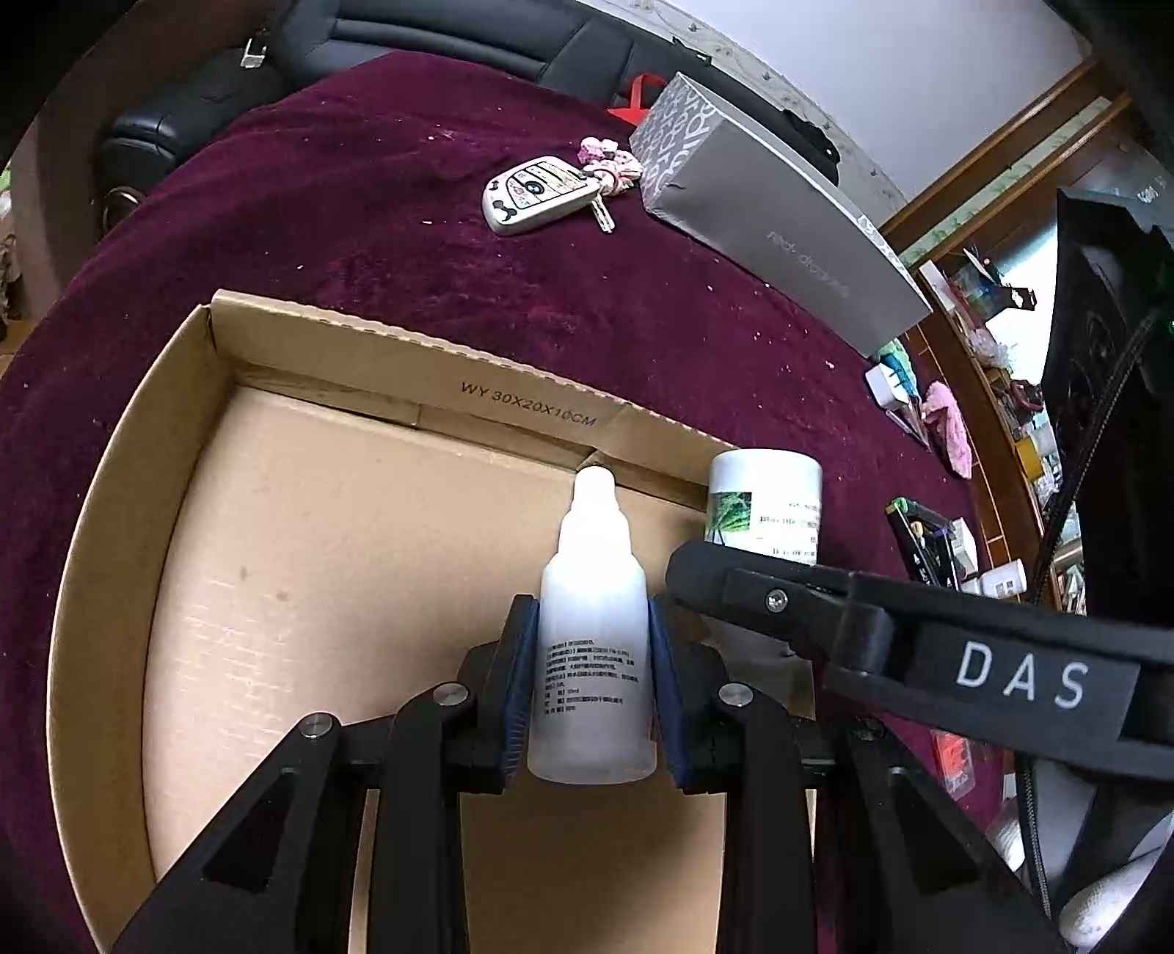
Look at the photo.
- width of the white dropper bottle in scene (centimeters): 2.7
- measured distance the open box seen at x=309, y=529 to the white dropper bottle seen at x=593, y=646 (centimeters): 8.3
